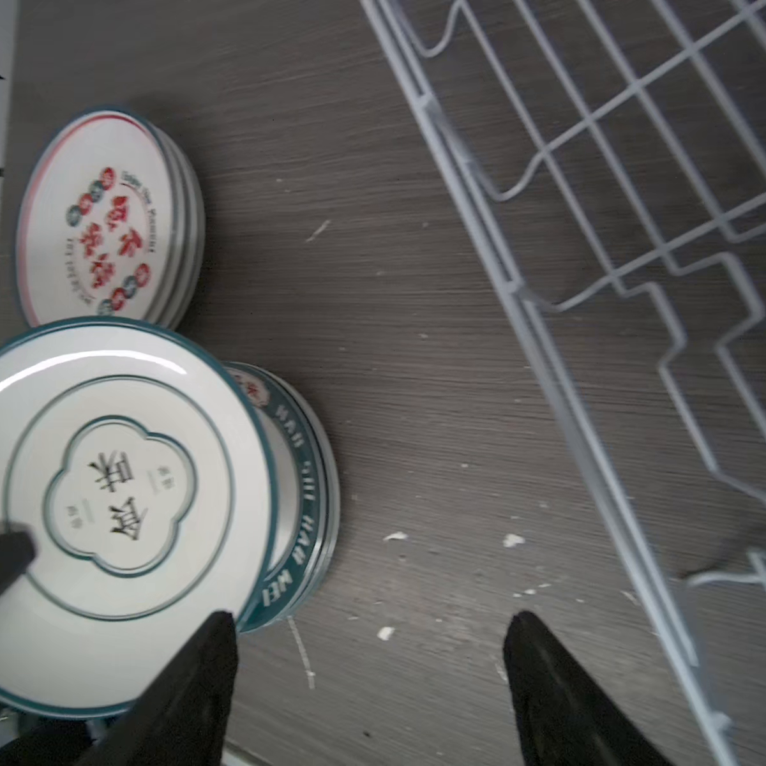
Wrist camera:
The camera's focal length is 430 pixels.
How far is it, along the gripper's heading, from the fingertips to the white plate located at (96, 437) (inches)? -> 5.1
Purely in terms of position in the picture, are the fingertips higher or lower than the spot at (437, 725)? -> higher
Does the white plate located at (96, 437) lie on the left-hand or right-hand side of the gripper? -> left
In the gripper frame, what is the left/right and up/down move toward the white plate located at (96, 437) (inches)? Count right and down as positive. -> -5.9, 1.4
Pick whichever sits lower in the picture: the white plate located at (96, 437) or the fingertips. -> the fingertips
